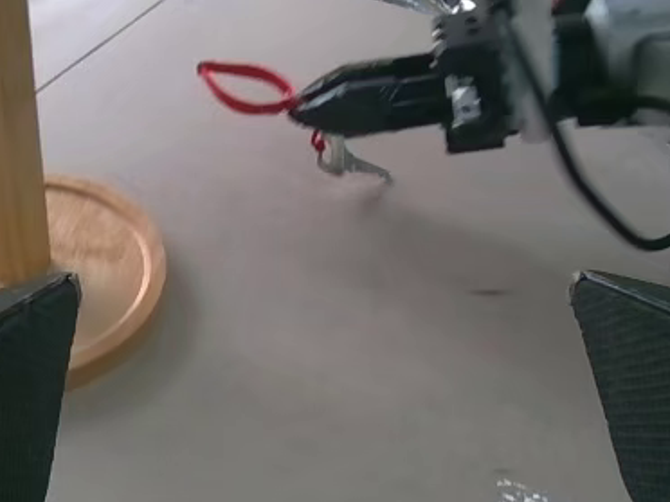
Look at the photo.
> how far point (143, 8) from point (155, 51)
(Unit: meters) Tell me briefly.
Around 0.073 m.
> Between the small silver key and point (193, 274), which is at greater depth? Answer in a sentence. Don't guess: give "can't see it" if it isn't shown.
It would be the small silver key.
